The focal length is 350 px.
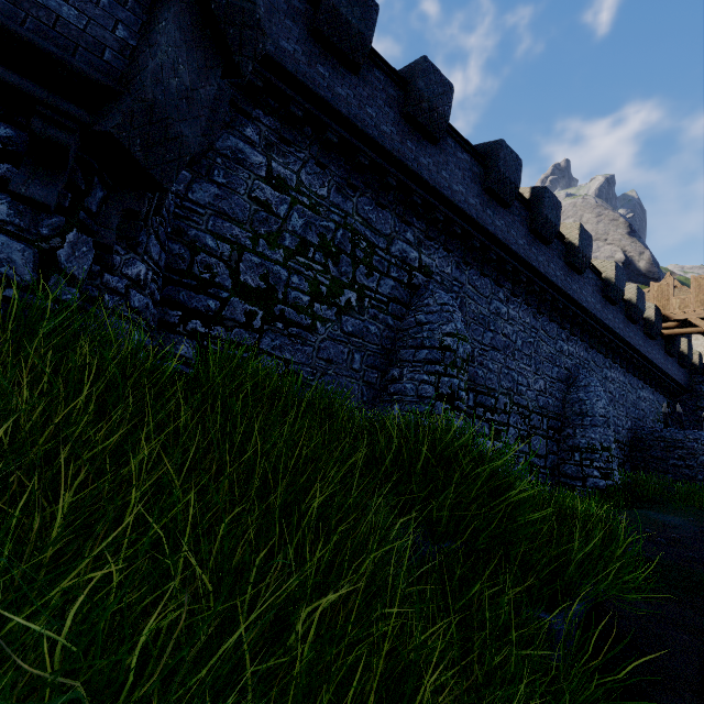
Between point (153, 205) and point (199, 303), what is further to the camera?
point (199, 303)

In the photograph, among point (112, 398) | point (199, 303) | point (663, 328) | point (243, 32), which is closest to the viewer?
point (112, 398)

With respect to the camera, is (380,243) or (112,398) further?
(380,243)

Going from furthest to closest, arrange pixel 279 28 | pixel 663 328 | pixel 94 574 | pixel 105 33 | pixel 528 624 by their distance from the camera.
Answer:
pixel 663 328, pixel 279 28, pixel 105 33, pixel 528 624, pixel 94 574

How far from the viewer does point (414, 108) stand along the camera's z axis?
9719 mm

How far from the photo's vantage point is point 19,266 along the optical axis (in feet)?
11.3

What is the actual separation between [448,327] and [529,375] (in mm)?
6521

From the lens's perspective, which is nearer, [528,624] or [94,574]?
[94,574]

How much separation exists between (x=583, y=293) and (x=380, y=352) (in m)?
12.2

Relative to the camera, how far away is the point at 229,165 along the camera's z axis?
7.48 meters

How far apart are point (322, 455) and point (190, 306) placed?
5.41 meters

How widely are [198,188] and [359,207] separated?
410 cm

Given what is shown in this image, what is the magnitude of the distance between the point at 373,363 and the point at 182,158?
6.40 metres

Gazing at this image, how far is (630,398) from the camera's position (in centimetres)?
2033

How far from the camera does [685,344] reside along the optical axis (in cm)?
2445

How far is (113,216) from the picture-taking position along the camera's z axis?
4160 mm

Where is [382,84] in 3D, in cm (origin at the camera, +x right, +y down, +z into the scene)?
(82, -725, 953)

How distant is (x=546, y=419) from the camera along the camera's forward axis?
1459cm

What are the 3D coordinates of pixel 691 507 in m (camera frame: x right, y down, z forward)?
(11.97, 5.49, 12.41)

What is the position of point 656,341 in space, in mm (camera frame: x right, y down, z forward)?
(19023, -654, 22016)

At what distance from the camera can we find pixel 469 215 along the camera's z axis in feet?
37.4

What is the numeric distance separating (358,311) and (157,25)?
6429 millimetres

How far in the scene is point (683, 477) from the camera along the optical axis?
17.9 meters
